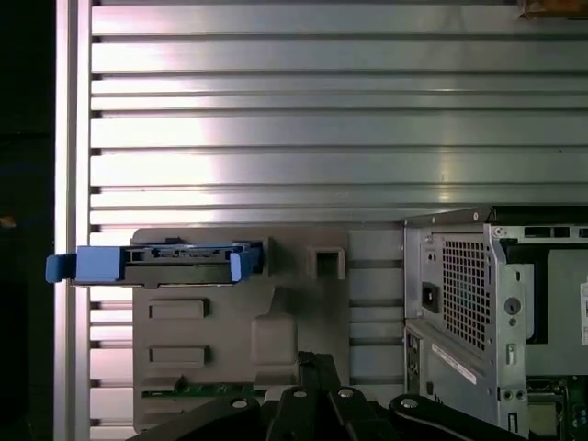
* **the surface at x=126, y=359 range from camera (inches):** 14.5
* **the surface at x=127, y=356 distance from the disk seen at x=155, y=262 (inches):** 8.1
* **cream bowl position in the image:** not in this picture
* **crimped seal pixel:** no crimped seal visible
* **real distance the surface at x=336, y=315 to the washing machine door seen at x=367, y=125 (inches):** not in the image
